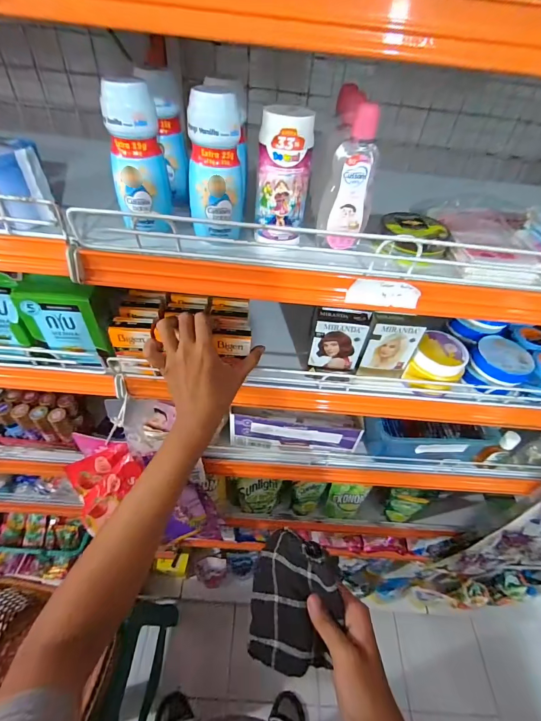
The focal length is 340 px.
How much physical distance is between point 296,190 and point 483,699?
161.3 centimetres

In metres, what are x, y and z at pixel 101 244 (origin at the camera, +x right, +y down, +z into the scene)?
(-0.172, -0.118, 0.347)

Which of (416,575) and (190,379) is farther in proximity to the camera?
(416,575)

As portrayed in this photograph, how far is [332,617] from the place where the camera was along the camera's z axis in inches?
12.82

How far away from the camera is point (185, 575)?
117.7cm

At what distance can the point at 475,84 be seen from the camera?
521mm

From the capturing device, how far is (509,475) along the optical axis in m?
0.643

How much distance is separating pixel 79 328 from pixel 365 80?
0.556 m

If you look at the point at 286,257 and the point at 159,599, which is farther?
the point at 159,599

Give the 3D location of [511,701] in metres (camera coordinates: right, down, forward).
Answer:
(0.773, 1.095, 1.093)

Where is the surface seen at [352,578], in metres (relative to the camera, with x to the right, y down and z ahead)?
(0.268, 0.717, 1.121)

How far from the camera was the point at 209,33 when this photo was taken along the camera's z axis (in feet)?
0.928

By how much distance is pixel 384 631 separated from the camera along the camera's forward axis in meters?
1.193

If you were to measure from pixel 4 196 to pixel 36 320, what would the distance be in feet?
0.502

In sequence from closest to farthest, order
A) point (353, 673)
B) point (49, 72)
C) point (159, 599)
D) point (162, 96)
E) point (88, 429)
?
point (353, 673)
point (162, 96)
point (49, 72)
point (88, 429)
point (159, 599)

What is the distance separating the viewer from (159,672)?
1.029 metres

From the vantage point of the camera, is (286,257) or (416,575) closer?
(286,257)

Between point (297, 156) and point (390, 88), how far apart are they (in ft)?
1.166

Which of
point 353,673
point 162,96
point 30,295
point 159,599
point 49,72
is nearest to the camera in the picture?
point 353,673

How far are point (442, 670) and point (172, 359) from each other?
1440 millimetres

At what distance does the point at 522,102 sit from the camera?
52.6 centimetres

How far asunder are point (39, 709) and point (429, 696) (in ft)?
4.467

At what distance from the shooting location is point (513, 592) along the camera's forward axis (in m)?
1.122
